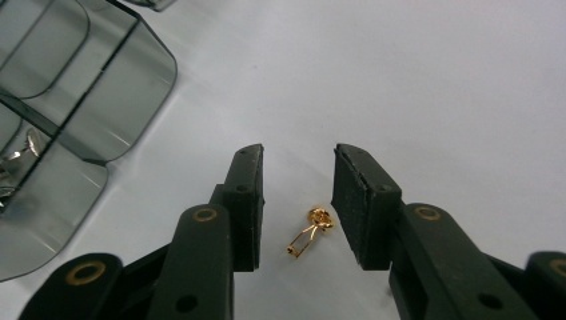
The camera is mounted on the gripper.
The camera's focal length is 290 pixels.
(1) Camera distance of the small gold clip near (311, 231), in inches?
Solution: 5.3 in
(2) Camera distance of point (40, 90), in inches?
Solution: 6.1 in
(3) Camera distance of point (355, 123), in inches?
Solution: 5.6 in
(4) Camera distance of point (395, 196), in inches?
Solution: 2.7 in
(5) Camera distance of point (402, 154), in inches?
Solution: 5.4 in
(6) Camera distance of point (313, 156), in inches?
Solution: 5.6 in
